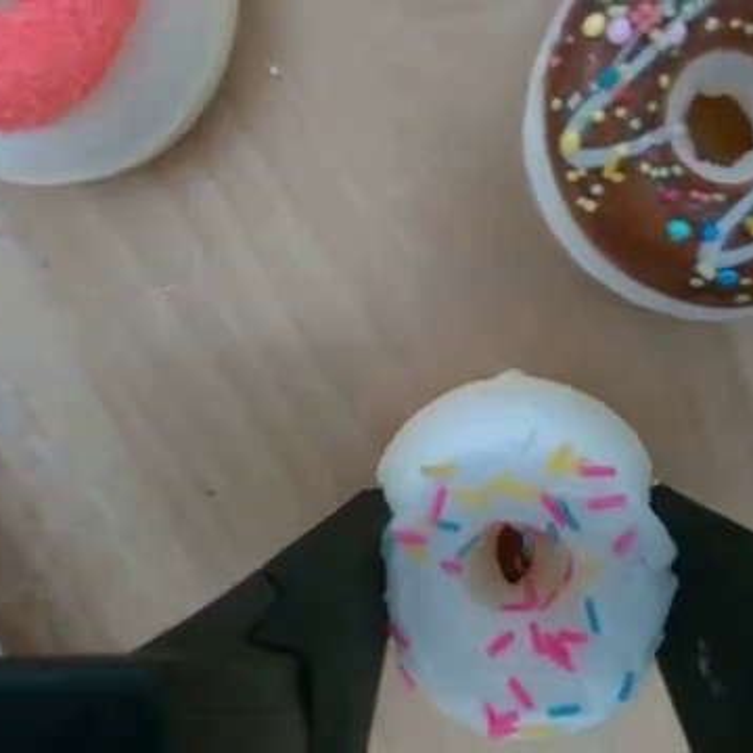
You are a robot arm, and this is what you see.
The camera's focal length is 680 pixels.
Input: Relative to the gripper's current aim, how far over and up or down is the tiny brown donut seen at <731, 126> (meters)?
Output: 0.026 m right, 0.057 m up
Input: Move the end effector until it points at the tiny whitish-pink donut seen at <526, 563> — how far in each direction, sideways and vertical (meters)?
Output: 0.002 m right, 0.003 m down
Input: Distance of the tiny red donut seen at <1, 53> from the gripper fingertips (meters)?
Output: 0.089 m
